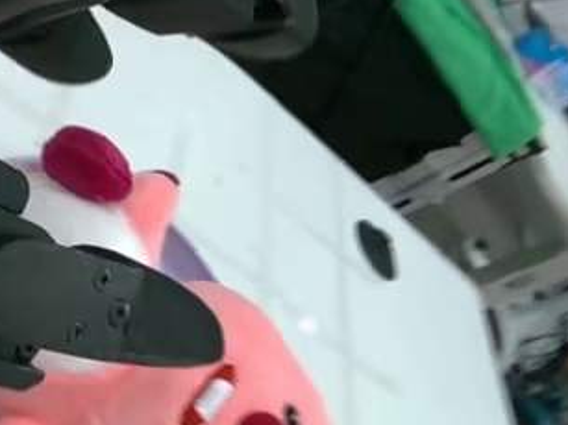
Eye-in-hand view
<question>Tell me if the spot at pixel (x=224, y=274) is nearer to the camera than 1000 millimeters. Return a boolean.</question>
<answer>true</answer>
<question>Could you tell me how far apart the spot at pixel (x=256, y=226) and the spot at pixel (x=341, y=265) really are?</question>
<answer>103 millimeters</answer>
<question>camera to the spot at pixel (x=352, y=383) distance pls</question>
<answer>526 millimeters</answer>
